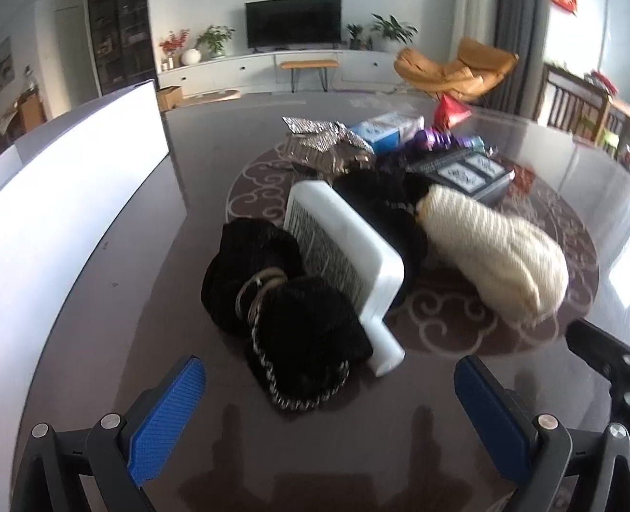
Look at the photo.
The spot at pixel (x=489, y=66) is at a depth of 1608 millimetres.
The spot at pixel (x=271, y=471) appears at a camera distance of 129 millimetres.
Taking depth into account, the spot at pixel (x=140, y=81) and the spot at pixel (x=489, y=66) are 3260 millimetres apart.
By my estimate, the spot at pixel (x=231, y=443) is 141 millimetres from the camera.
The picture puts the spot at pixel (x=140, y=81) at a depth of 2356 millimetres.
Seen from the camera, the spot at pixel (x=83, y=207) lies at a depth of 233 millimetres.
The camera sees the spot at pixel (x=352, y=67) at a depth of 2317 millimetres.
